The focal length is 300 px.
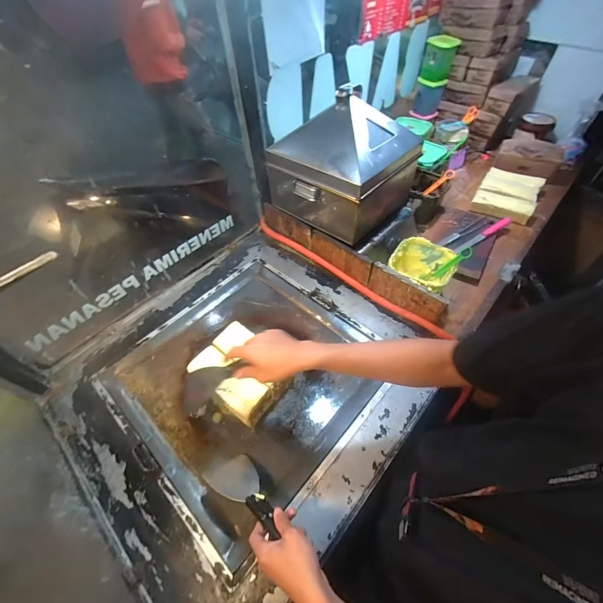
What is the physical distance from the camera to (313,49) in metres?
0.813

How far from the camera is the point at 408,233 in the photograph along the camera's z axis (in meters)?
1.001

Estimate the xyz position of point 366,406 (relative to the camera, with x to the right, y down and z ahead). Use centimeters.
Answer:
(13.8, 22.4, 62.7)

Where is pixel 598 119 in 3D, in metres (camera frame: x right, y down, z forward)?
(1.117, -0.685, 1.113)

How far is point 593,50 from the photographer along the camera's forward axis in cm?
106.3

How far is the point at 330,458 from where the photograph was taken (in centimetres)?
57.0

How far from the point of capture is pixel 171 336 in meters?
0.763

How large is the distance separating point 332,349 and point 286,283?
1.454 feet

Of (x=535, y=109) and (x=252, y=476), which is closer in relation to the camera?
(x=252, y=476)

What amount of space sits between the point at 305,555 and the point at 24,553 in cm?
98.7

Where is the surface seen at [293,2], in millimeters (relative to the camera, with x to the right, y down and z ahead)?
(-19, -705, 697)

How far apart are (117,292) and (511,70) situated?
1.626m

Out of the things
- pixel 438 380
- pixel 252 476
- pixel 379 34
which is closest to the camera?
pixel 438 380

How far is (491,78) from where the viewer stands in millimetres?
1147

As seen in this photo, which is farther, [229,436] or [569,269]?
[569,269]

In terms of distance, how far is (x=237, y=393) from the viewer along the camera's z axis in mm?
604

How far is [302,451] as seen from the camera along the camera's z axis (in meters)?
0.587

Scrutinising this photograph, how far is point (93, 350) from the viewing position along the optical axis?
743 mm

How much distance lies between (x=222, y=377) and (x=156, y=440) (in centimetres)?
24.3

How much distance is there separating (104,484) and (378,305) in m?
0.709

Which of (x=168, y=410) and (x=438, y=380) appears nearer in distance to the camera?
(x=438, y=380)

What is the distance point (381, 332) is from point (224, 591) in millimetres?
568

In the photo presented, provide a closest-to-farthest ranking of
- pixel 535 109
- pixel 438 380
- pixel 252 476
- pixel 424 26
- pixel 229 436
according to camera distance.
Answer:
pixel 438 380 < pixel 252 476 < pixel 229 436 < pixel 424 26 < pixel 535 109
